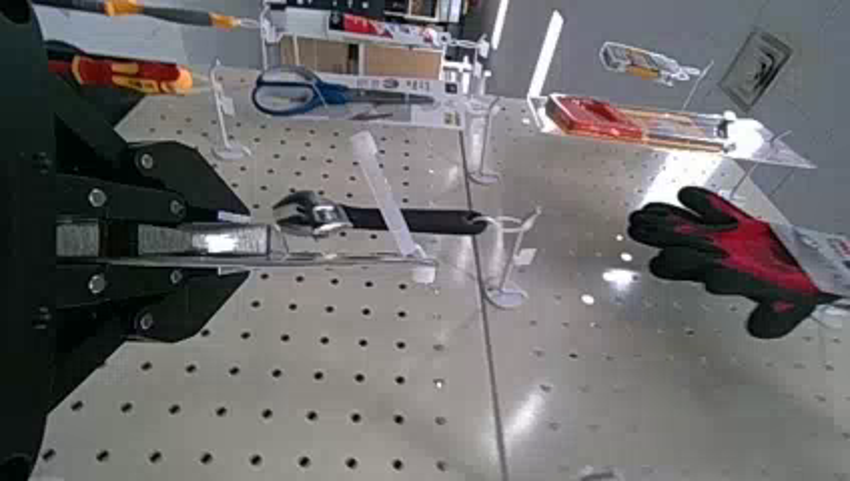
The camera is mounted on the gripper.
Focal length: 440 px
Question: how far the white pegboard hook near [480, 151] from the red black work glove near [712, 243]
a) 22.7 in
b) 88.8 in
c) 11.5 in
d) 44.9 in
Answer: c

